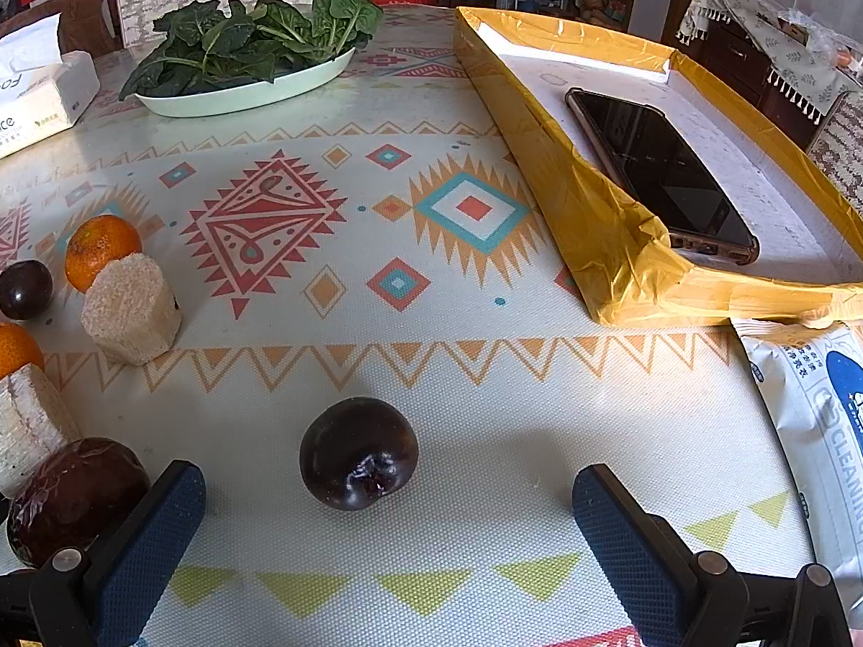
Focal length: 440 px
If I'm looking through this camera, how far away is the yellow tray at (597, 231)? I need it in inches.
about 5.2 inches
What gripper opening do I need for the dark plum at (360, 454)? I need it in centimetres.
about 2.9 centimetres
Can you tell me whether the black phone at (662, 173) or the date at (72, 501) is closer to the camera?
the date
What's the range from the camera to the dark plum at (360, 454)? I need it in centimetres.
about 9.7 centimetres
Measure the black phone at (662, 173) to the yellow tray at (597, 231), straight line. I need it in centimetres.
about 10.6 centimetres
